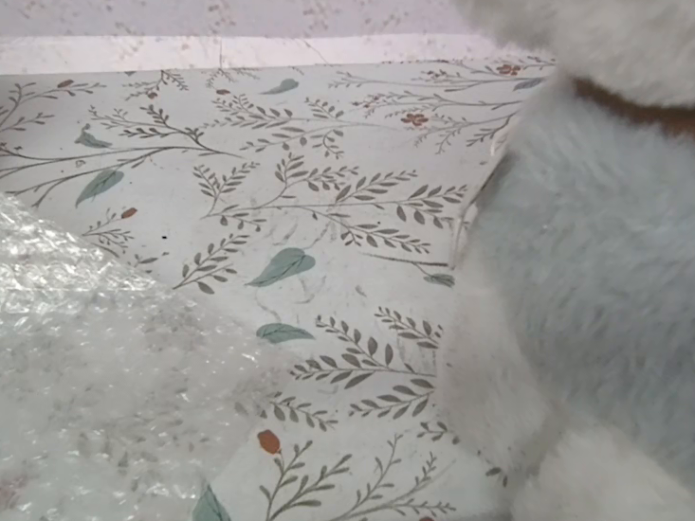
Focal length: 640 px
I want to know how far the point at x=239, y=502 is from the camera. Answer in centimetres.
20.4
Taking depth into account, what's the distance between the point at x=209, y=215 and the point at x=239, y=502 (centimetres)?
15.1
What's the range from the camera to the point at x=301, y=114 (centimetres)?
39.1
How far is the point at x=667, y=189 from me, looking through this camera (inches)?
4.7
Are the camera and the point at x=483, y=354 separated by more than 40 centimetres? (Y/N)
N
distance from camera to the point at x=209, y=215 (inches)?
12.5
